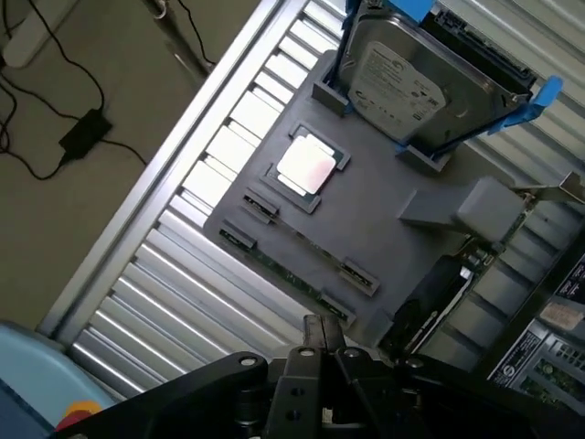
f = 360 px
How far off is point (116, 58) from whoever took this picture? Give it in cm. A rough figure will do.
117 centimeters
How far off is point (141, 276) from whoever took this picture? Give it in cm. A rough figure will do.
35 centimeters
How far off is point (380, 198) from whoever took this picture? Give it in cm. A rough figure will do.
33 centimeters
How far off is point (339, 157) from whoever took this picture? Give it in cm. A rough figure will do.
32 centimeters
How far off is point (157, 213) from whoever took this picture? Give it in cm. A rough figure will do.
34 centimeters
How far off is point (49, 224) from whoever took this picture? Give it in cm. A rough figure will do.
120 centimeters
